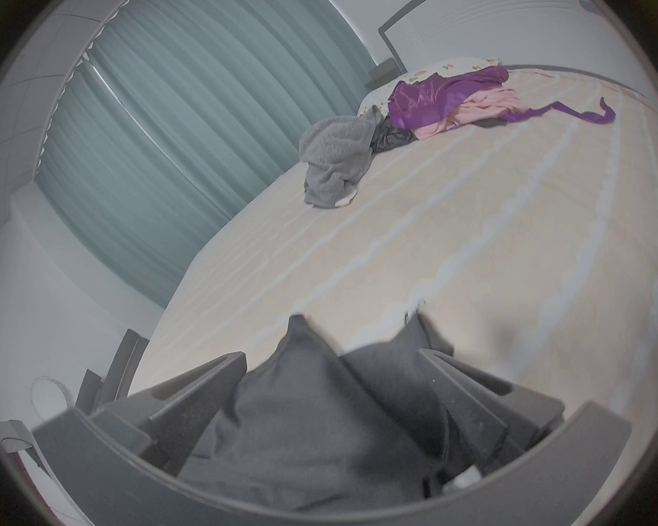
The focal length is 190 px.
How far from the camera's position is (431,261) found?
14.6 centimetres

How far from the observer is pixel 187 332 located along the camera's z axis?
0.376 m

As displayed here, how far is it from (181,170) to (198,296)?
131.3 centimetres

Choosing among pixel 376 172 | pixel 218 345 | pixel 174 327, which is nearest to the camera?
pixel 218 345

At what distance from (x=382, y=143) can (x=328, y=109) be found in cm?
120.8

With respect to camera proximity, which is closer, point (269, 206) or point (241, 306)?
point (241, 306)

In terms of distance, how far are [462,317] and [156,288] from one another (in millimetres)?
2716

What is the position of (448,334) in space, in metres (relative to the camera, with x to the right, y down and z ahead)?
(0.078, 0.047, 0.105)

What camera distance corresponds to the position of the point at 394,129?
335 mm

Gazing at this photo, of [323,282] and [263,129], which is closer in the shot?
[323,282]

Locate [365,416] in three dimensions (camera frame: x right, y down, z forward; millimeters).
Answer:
(21, 90, 89)

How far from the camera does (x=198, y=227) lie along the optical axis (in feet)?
4.795

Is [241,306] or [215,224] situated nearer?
[241,306]

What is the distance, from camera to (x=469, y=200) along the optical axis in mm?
157

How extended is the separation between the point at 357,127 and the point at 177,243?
6.297ft

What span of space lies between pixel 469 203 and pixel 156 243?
88.68 inches

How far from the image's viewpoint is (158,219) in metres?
1.311

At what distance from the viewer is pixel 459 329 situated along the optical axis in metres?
0.102

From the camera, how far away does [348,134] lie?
1.086ft

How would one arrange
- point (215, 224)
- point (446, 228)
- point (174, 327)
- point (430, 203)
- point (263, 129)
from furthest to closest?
point (215, 224) > point (263, 129) > point (174, 327) > point (430, 203) > point (446, 228)

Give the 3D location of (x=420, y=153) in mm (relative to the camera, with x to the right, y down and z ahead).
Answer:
(158, -187, 272)

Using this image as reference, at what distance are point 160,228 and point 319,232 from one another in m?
1.917

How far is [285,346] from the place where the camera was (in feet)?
0.533
